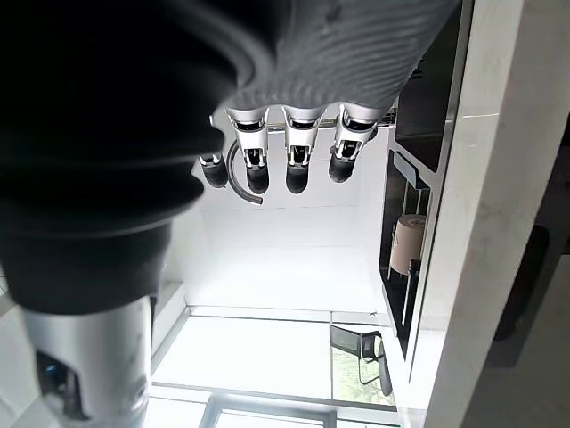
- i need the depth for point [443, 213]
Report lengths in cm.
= 41.6
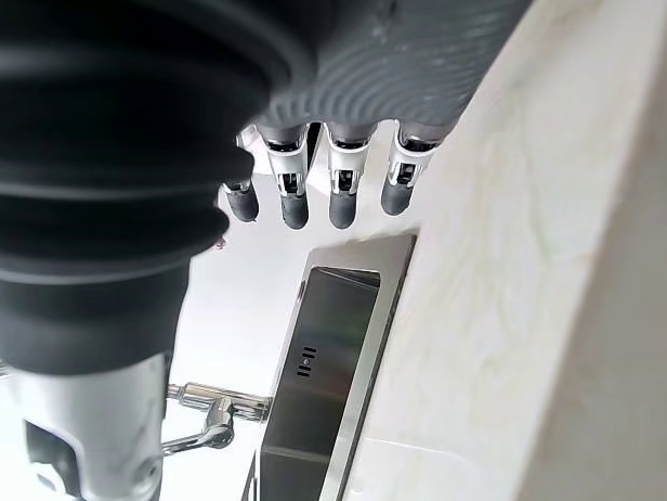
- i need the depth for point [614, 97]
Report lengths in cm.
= 10.4
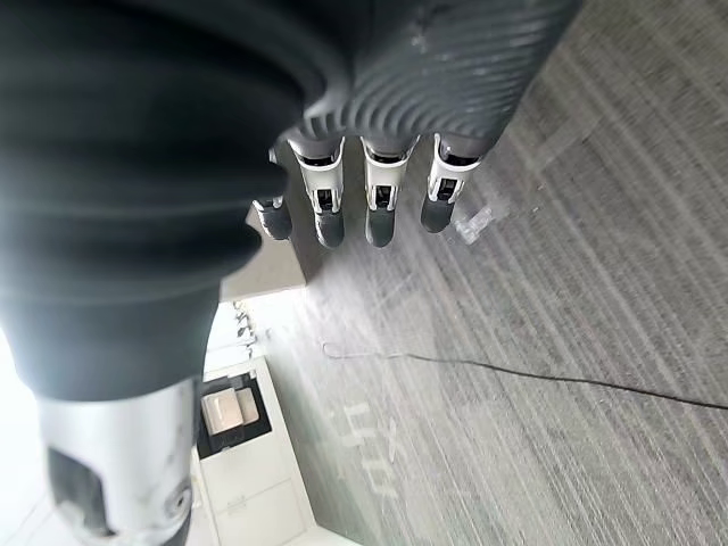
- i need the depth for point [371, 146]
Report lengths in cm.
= 12.4
